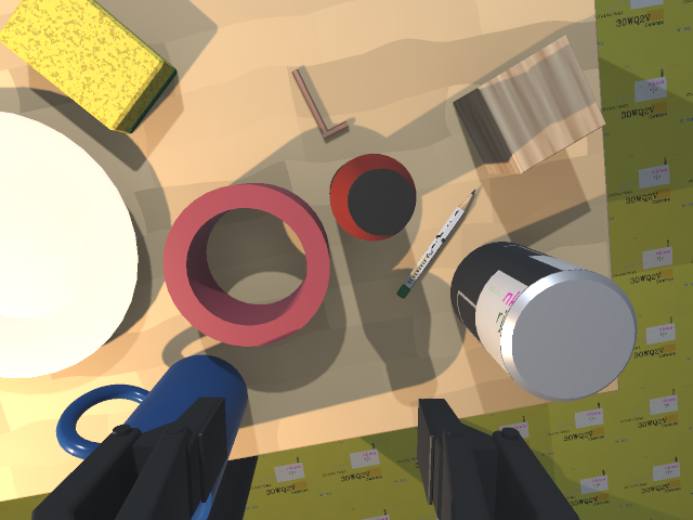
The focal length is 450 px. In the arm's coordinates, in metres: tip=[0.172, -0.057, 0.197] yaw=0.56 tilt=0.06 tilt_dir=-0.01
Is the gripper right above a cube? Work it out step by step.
Cube: pixel (531, 111)
Spot straight below the gripper: (325, 289)
Offset right in the picture ~ 0.122 m
Offset up in the picture ~ 0.123 m
Picture right, in the arm's axes = (cos(yaw), sin(yaw)) = (cos(0.56), sin(0.56)) = (0.847, 0.531)
Picture up, in the arm's axes = (-sin(yaw), cos(yaw)) = (-0.531, 0.847)
Move = offset right * picture right + offset up * picture up = 0.122 * (0.847, 0.531) + 0.123 * (-0.531, 0.847) = (0.038, 0.169) m
Target = tip + move = (0.172, -0.057) + (0.038, 0.169) = (0.210, 0.112) m
Distance to move = sqrt(0.038**2 + 0.169**2) = 0.173 m
Lined up (within 0.02 m)? 0.173 >= 0.02, so no
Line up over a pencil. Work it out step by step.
Pencil: pixel (434, 247)
Spot straight below the gripper: (325, 289)
Offset right in the picture ~ 0.080 m
Offset up in the picture ~ 0.034 m
Picture right, in the arm's axes = (cos(yaw), sin(yaw)) = (cos(0.56), sin(0.56)) = (0.847, 0.531)
Picture up, in the arm's axes = (-sin(yaw), cos(yaw)) = (-0.531, 0.847)
Move = offset right * picture right + offset up * picture up = 0.080 * (0.847, 0.531) + 0.034 * (-0.531, 0.847) = (0.050, 0.071) m
Target = tip + move = (0.172, -0.057) + (0.050, 0.071) = (0.222, 0.014) m
Distance to move = sqrt(0.050**2 + 0.071**2) = 0.087 m
Lined up before moving (within 0.02 m)? 0.087 >= 0.02, so no
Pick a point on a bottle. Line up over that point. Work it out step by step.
Bottle: pixel (373, 196)
Spot straight below the gripper: (325, 289)
Offset right in the picture ~ 0.023 m
Offset up in the picture ~ 0.076 m
Picture right, in the arm's axes = (cos(yaw), sin(yaw)) = (cos(0.56), sin(0.56)) = (0.847, 0.531)
Picture up, in the arm's axes = (-sin(yaw), cos(yaw)) = (-0.531, 0.847)
Move = offset right * picture right + offset up * picture up = 0.023 * (0.847, 0.531) + 0.076 * (-0.531, 0.847) = (-0.021, 0.077) m
Target = tip + move = (0.172, -0.057) + (-0.021, 0.077) = (0.151, 0.020) m
Distance to move = sqrt((-0.021)**2 + 0.077**2) = 0.080 m
Lined up before moving (within 0.02 m)? 0.080 >= 0.02, so no
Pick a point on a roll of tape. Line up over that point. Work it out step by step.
Roll of tape: pixel (211, 298)
Spot straight below the gripper: (325, 289)
Offset right in the picture ~ -0.077 m
Offset up in the picture ~ 0.002 m
Picture right, in the arm's axes = (cos(yaw), sin(yaw)) = (cos(0.56), sin(0.56)) = (0.847, 0.531)
Picture up, in the arm's axes = (-sin(yaw), cos(yaw)) = (-0.531, 0.847)
Move = offset right * picture right + offset up * picture up = -0.077 * (0.847, 0.531) + 0.002 * (-0.531, 0.847) = (-0.066, -0.039) m
Target = tip + move = (0.172, -0.057) + (-0.066, -0.039) = (0.106, -0.096) m
Distance to move = sqrt((-0.066)**2 + (-0.039)**2) = 0.077 m
Lined up before moving (within 0.02 m)? 0.077 >= 0.02, so no
